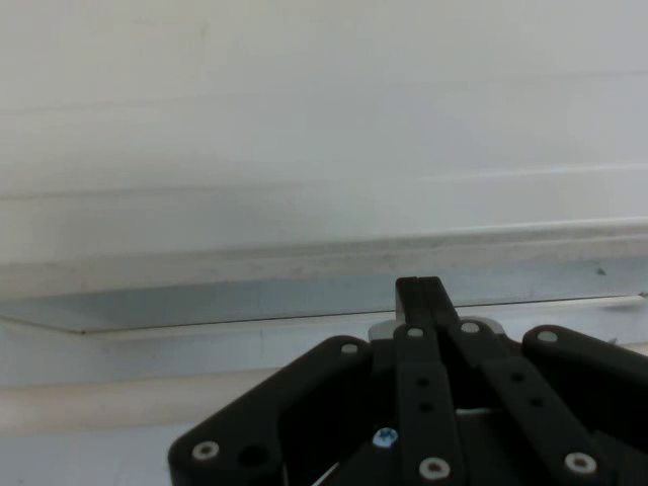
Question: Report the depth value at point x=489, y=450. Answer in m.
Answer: 0.109

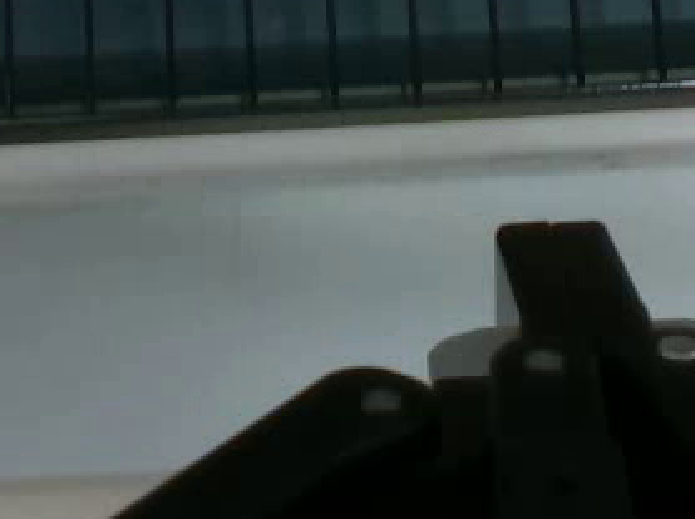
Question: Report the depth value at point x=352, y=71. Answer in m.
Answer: 0.475

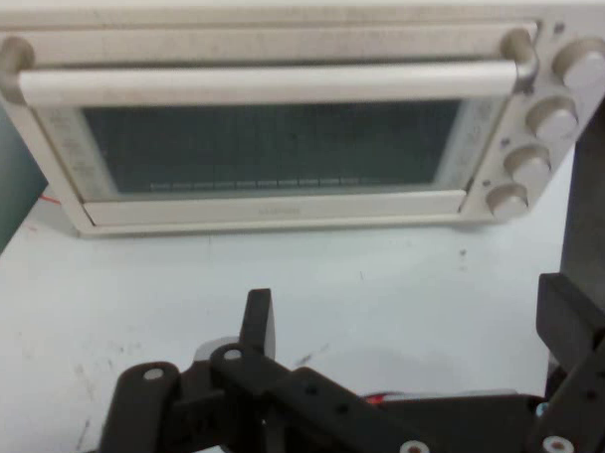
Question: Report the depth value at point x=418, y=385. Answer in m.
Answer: 0.619

